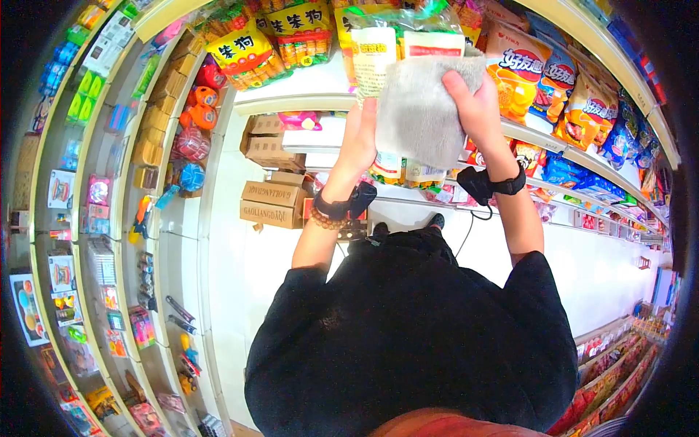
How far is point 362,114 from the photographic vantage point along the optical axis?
0.834 feet

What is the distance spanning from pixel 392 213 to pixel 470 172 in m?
1.224

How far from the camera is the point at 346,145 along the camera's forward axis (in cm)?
30.4

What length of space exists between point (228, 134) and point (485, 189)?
2003 mm

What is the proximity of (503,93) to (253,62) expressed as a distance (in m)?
0.510

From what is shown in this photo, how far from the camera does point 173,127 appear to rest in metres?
1.160

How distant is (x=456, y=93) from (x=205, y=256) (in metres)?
1.995

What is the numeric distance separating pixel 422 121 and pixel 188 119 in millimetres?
1750

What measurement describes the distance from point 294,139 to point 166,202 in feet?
3.536

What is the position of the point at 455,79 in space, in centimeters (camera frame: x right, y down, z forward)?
(11.5, -14.8, 17.8)

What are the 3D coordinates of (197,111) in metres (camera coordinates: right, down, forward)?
(-1.124, -0.844, 1.286)

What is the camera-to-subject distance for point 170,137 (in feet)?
3.833

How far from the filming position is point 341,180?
32.3cm

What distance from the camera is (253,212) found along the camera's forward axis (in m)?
1.300

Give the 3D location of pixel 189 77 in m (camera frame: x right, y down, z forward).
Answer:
(-1.153, -1.071, 1.108)

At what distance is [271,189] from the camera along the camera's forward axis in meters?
1.293

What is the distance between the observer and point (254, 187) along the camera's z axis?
1304 millimetres

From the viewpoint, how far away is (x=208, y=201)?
1640 millimetres
